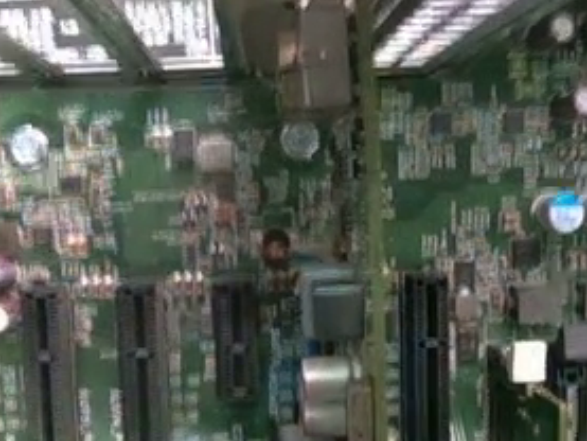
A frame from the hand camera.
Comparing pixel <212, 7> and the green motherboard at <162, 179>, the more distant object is the green motherboard at <162, 179>.
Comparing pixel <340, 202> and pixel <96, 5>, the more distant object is pixel <340, 202>.
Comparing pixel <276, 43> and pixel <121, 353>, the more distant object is pixel <121, 353>.
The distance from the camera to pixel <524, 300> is 18.2 centimeters.
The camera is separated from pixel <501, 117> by 18.5 centimeters.
